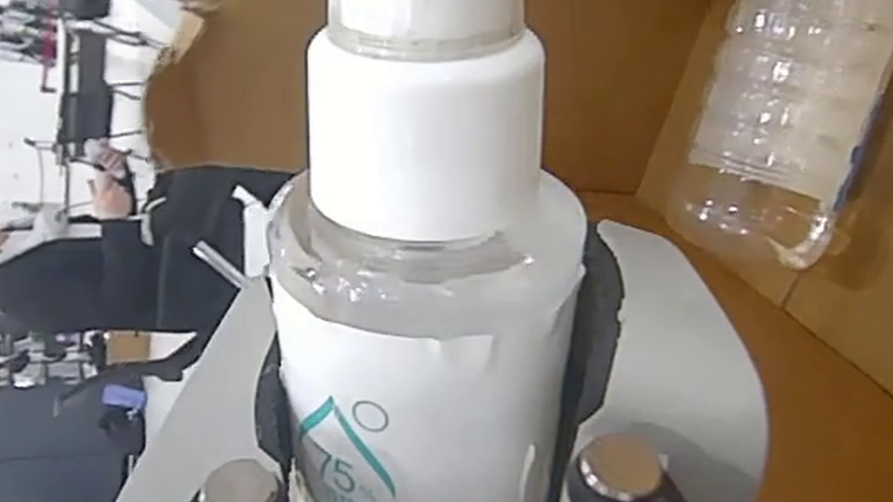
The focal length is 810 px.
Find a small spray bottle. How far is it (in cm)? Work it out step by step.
Location: (427, 245)
Endpoints: (277, 211), (583, 246)
Size in pixels = √((583 - 277)² + (246 - 211)²) = 308 px
Real size ≈ 3.8 cm
Depth = focal length · real size / size in pixels = 810 · 3.8 / 308 = 10.0 cm
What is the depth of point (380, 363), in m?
0.093
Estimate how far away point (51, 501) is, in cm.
525.2
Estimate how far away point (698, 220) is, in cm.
36.8
